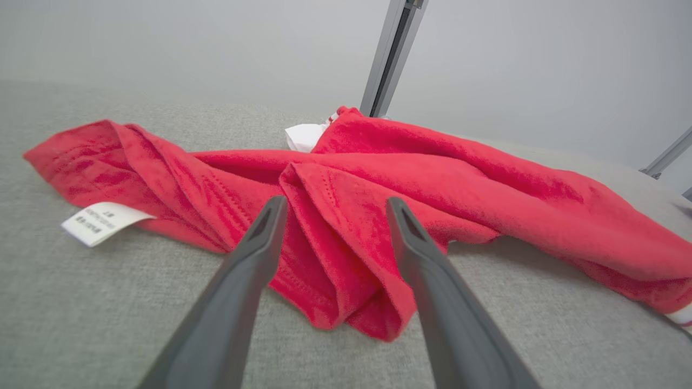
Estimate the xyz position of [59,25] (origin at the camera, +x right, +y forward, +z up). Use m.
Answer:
(-0.489, 0.418, 0.268)

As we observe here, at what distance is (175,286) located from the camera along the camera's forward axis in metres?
0.122

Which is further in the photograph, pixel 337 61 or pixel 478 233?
pixel 337 61

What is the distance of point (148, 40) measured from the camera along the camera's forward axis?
0.459 meters

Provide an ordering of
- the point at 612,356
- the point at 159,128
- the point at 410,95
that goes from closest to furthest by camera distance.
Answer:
the point at 612,356
the point at 159,128
the point at 410,95

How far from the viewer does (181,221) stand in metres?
0.141

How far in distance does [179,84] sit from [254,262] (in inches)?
22.85

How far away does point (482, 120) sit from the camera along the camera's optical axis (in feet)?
2.266

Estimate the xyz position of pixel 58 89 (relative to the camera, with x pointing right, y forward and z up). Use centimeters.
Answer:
(-28.5, 24.6, 9.2)

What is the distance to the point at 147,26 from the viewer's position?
44.6 cm

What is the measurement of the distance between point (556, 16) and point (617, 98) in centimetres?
34.7

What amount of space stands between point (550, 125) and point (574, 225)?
725 mm

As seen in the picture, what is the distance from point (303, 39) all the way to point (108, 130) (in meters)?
0.433

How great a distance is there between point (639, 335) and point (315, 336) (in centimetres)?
20.9

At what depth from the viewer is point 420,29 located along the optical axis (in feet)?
1.761

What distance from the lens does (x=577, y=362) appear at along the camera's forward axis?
13.7 cm

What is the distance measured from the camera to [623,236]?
17.5 cm

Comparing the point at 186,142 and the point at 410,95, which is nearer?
the point at 186,142

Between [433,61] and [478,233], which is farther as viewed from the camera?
[433,61]

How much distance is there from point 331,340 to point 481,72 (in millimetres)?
666

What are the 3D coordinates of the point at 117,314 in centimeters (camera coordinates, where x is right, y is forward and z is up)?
(-9.8, 10.8, -5.6)

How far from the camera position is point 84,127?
148 millimetres

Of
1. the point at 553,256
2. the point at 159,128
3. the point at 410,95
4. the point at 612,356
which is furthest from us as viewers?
the point at 410,95
